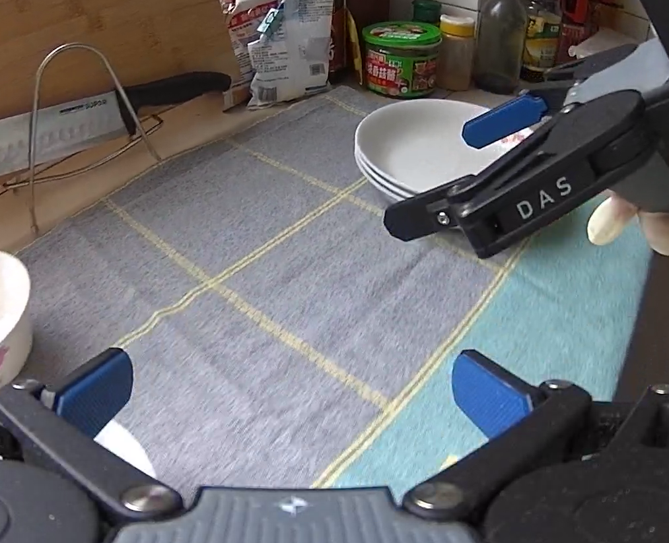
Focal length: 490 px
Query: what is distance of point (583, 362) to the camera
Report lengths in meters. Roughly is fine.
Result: roughly 0.29 m
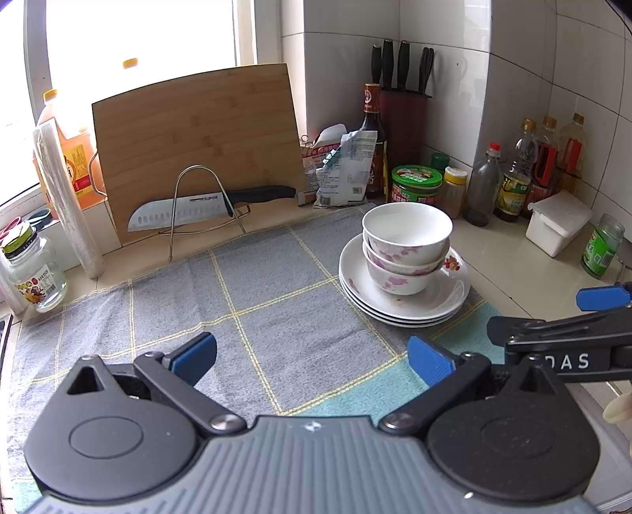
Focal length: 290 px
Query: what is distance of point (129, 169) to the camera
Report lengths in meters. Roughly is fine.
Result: roughly 0.39 m
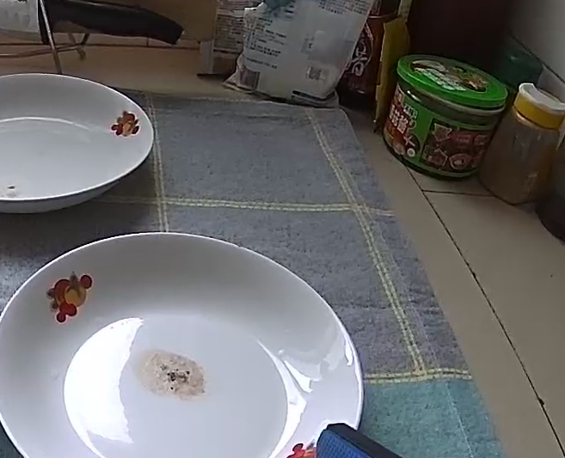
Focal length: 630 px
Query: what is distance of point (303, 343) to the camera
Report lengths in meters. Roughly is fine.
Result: roughly 0.34 m
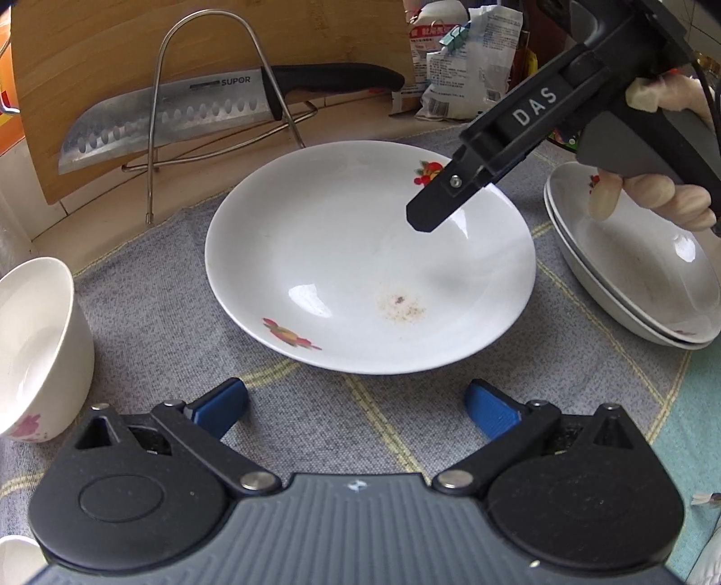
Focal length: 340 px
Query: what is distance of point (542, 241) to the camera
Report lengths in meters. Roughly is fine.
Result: roughly 0.22 m
